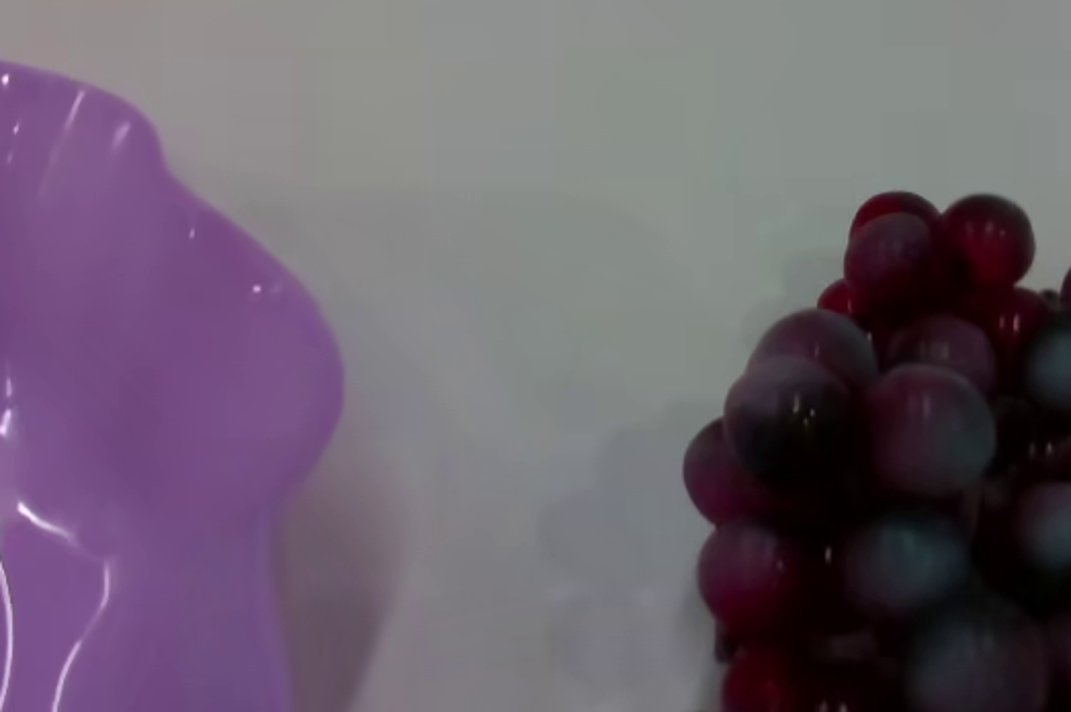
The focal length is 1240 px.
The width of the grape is 2 centimetres.
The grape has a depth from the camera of 18 centimetres.
